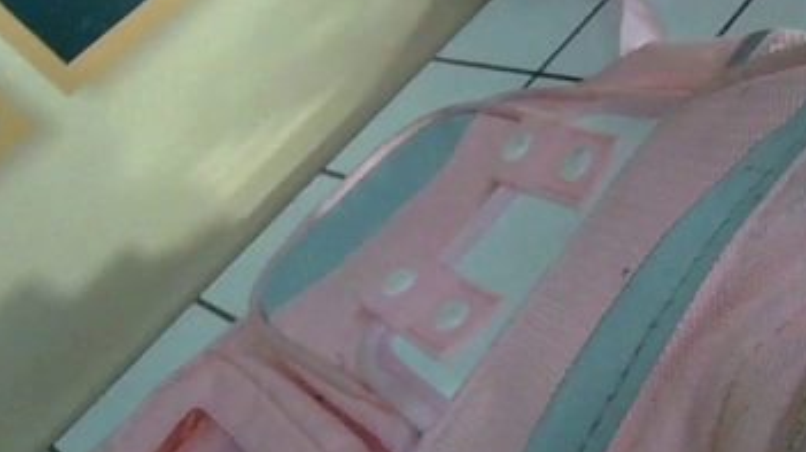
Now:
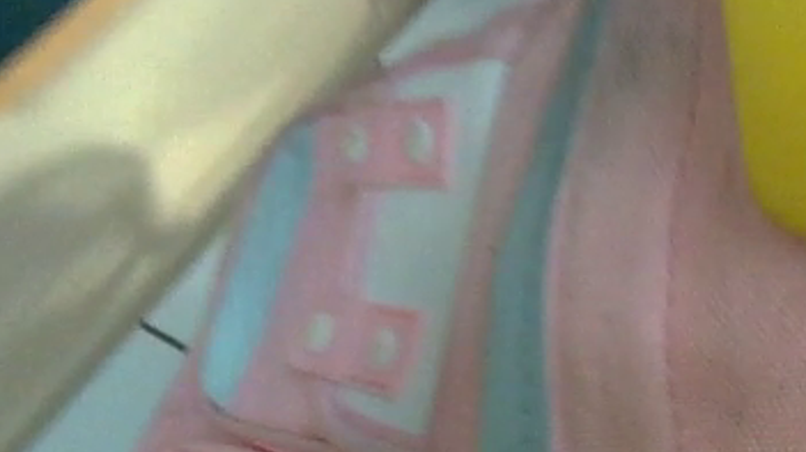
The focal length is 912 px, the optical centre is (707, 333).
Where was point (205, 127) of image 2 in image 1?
[270, 115]
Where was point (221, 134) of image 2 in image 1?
[285, 122]
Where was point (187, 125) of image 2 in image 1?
[252, 111]
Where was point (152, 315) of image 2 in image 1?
[208, 289]
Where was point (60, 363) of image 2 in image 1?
[122, 335]
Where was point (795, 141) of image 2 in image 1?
moved
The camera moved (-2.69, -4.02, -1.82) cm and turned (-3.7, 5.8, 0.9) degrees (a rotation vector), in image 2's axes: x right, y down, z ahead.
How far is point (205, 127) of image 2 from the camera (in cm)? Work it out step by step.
In image 1: (270, 115)
Lens distortion: small
Corrected for the turn = (270, 115) rotated by (3.7, -5.8, -0.9) degrees = (137, 45)
Disparity in y = 45 - 127 = -82 px
Pixels from centre = 45 - 333 = -288 px
Depth = (focal length * move down - pixels from centre * move ahead) / disparity = (912 * (-4.02) - (-288) * (-1.82)) / (-82) = (-3666.24 - 524.16) / (-82) = -4190.4 / (-82) = 51.1 cm
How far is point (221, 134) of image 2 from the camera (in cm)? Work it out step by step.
In image 1: (285, 122)
Lens distortion: small
Corrected for the turn = (285, 122) rotated by (3.7, -5.8, -0.9) degrees = (154, 53)
Disparity in y = 53 - 134 = -81 px
Pixels from centre = 53 - 333 = -280 px
Depth = (focal length * move down - pixels from centre * move ahead) / disparity = (912 * (-4.02) - (-280) * (-1.82)) / (-81) = (-3666.24 - 509.6) / (-81) = -4175.84 / (-81) = 51.6 cm
